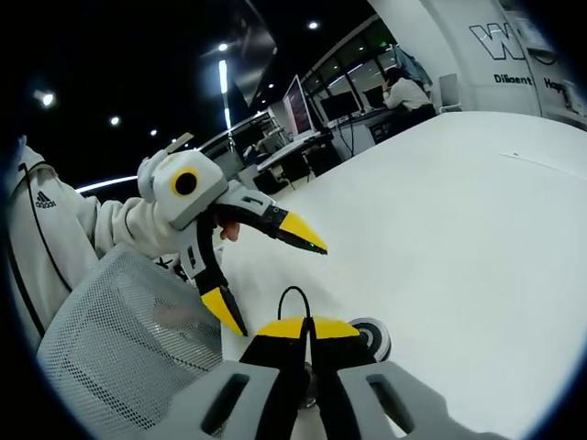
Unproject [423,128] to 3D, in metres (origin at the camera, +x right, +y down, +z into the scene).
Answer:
(0.474, -0.373, 0.575)

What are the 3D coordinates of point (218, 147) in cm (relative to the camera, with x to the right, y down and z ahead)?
(-212.1, -202.3, 443.3)

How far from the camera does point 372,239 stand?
9.24 inches

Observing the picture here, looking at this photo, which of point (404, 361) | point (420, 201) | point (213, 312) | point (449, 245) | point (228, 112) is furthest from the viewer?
point (228, 112)

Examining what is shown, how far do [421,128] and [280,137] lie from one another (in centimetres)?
332.8

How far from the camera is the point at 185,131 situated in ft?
12.200

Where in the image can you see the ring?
(293, 301)

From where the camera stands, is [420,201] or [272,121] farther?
[272,121]

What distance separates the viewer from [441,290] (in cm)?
13.0

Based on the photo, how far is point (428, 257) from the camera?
16.6 centimetres

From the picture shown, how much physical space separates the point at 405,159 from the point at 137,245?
59.2 centimetres

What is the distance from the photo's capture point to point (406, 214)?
238mm

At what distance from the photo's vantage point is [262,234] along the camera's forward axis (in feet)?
1.365

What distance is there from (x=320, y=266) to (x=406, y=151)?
0.413 metres

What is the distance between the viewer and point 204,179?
0.551 feet

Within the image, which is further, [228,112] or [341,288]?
[228,112]

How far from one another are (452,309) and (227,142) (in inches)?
206.62

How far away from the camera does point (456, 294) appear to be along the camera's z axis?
0.383ft
